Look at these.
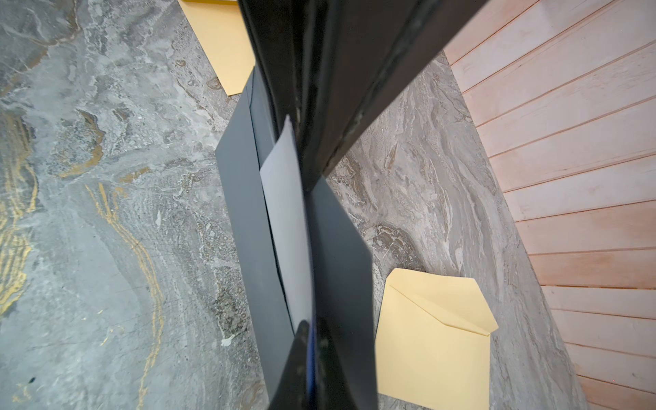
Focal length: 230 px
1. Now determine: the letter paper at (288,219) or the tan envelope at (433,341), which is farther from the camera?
The tan envelope, it's more distant.
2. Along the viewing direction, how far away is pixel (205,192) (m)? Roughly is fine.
It's roughly 0.21 m from the lens.
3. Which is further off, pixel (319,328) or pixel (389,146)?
Pixel (389,146) sits farther back.
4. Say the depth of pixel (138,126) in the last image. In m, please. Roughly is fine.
0.20 m or so.
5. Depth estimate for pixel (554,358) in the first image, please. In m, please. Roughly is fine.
Estimated at 0.44 m.
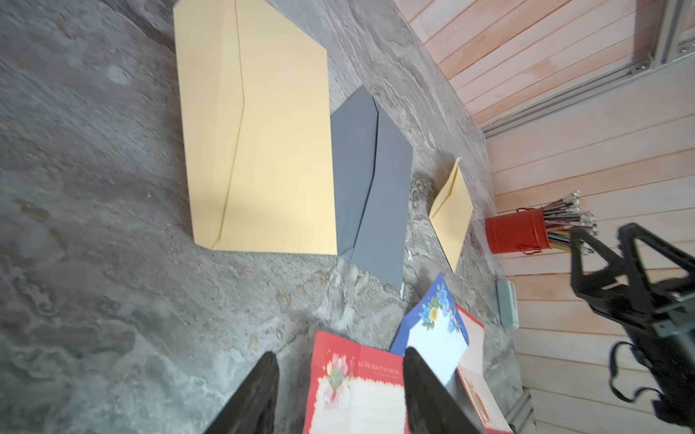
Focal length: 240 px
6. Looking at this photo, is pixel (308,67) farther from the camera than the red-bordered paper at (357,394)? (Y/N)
Y
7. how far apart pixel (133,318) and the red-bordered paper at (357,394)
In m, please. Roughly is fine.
roughly 0.18 m
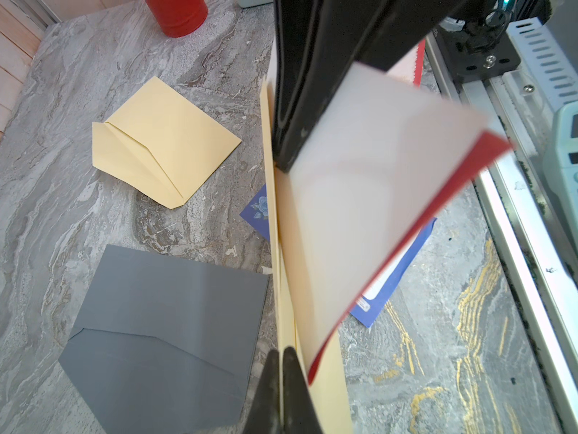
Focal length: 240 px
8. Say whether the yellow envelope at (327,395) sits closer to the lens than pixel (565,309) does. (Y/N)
Y
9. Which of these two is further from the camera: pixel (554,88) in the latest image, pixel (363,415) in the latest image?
Probably pixel (554,88) in the latest image.
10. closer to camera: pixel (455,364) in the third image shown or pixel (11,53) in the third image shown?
Going with pixel (455,364) in the third image shown.
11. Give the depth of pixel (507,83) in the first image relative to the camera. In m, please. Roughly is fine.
It's 0.45 m away.
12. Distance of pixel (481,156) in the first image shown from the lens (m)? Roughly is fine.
Depth: 0.48 m.
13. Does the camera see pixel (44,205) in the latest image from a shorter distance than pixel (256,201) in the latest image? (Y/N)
N
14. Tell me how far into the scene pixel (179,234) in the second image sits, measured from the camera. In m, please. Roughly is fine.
Roughly 0.15 m.
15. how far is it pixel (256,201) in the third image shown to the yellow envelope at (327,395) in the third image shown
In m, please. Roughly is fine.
Roughly 0.19 m.
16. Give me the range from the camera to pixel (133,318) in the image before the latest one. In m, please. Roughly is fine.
It's roughly 0.13 m from the lens.
